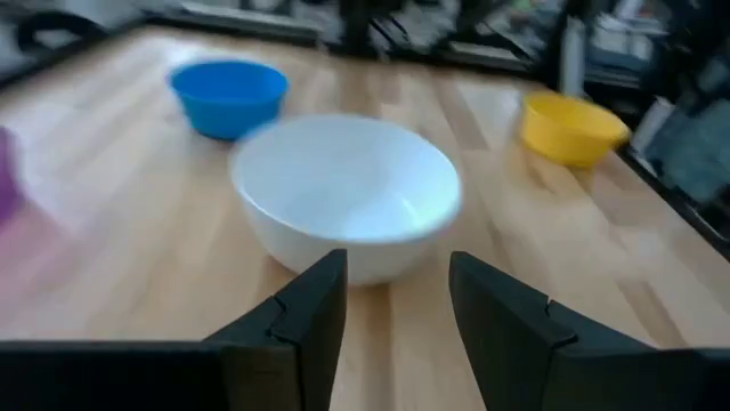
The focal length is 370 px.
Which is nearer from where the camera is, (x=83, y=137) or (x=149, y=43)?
(x=83, y=137)

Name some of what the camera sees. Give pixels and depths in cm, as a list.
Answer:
- white bowl (348, 194): 32.6 cm

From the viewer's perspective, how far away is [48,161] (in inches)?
12.58

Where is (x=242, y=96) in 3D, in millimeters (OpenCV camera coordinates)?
(-154, -137, 449)

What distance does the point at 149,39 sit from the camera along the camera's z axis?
61.3 cm

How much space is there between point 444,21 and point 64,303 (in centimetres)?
70.6

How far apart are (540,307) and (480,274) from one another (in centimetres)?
1.8

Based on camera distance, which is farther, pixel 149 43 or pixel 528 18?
pixel 528 18

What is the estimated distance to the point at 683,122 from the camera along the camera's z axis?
1.481 ft

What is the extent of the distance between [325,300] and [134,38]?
72.1 cm

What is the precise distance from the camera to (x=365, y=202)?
1.061 feet

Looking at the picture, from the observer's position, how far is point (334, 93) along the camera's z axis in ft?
1.772

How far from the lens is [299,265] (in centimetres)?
22.6

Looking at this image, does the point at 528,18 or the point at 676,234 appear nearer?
the point at 676,234

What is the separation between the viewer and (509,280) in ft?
0.278

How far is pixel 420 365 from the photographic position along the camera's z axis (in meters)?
0.220

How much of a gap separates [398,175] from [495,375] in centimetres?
25.4

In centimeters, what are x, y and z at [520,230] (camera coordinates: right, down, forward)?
(14.2, 1.9, 34.3)
